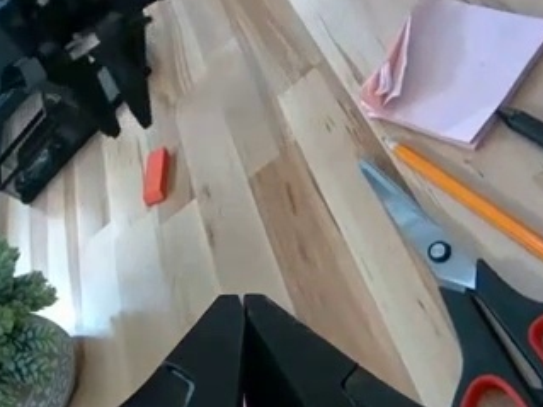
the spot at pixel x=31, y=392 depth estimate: 34.1 cm
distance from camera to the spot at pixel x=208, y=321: 8.8 cm
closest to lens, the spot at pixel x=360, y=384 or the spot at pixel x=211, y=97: the spot at pixel x=360, y=384
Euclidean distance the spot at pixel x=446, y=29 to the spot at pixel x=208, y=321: 28.5 cm
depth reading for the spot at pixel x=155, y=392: 6.4 cm
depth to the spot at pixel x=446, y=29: 32.6 cm
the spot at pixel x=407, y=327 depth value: 27.4 cm
